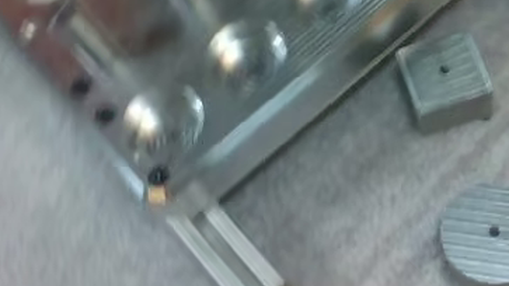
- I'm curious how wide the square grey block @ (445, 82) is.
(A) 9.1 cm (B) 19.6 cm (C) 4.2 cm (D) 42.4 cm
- C
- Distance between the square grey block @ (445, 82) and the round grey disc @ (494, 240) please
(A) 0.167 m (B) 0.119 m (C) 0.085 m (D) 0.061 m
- C
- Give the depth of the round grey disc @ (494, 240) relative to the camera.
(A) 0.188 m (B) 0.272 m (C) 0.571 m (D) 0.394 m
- D
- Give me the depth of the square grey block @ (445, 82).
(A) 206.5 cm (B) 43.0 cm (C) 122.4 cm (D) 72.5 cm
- B
